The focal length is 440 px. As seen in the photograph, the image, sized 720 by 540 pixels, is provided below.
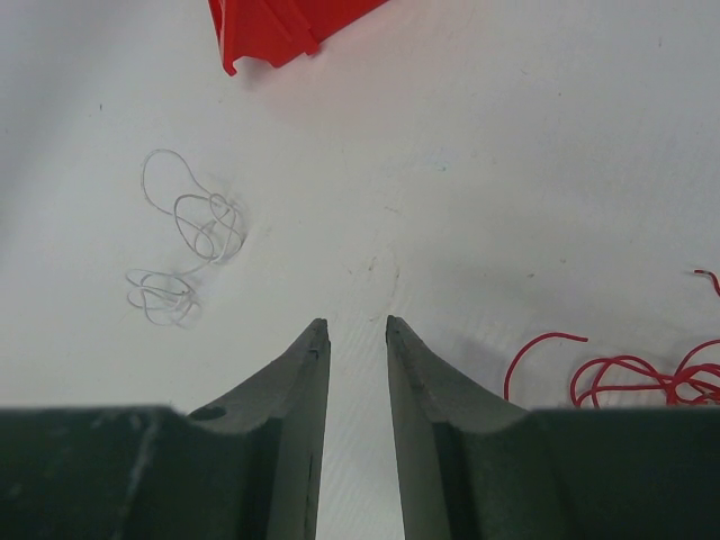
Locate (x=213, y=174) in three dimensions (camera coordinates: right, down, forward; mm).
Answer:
(-106, -73, 314)

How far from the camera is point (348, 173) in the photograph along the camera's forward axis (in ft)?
0.90

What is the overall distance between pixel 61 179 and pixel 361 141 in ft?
0.93

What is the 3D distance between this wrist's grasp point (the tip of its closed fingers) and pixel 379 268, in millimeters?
104

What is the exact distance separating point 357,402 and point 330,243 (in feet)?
0.31

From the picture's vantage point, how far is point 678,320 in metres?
0.19

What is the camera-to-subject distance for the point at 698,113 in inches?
8.20

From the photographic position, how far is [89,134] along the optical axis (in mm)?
379

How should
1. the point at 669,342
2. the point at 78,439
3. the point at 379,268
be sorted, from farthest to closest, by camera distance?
the point at 379,268
the point at 669,342
the point at 78,439

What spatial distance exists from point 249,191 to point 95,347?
16.2cm

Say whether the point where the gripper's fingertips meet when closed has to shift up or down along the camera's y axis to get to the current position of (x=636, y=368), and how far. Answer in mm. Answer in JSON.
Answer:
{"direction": "down", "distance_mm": 22}

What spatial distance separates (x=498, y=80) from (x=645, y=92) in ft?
0.24

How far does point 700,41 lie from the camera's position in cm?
21.6

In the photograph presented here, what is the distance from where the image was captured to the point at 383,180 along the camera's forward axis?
0.26 m

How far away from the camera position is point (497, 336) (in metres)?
0.22

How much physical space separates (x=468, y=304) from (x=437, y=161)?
8.5cm

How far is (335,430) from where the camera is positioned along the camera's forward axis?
23.8cm

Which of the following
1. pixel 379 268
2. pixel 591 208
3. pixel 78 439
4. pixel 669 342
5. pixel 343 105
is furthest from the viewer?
pixel 343 105

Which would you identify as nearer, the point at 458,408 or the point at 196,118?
the point at 458,408

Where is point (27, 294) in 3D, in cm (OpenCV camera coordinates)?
(-27.7, 1.5, 36.1)

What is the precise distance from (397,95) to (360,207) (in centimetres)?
7.6

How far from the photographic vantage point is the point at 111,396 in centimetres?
30.2

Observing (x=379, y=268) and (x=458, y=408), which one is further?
(x=379, y=268)

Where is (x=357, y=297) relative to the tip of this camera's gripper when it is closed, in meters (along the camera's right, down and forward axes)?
(-0.001, -0.005, 0.102)

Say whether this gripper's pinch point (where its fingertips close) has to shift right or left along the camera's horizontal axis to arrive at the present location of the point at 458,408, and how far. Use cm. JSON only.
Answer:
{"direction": "right", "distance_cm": 1.8}

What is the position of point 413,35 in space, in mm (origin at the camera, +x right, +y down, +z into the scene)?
(33, -153, 278)

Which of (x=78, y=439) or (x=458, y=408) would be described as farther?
(x=458, y=408)
